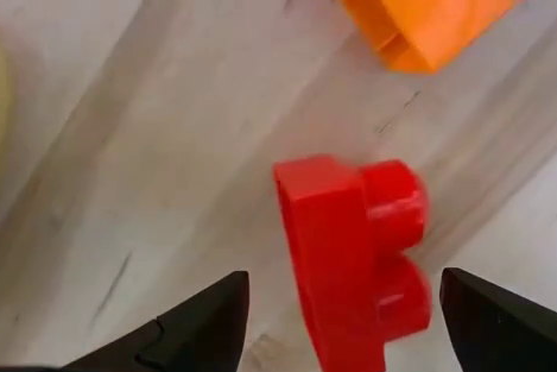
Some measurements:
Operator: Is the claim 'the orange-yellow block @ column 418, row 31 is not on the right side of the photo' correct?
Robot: no
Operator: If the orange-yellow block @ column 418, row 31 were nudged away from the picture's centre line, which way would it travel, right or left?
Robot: right
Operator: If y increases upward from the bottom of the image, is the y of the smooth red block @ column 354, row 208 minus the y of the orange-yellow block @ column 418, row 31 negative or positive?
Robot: negative
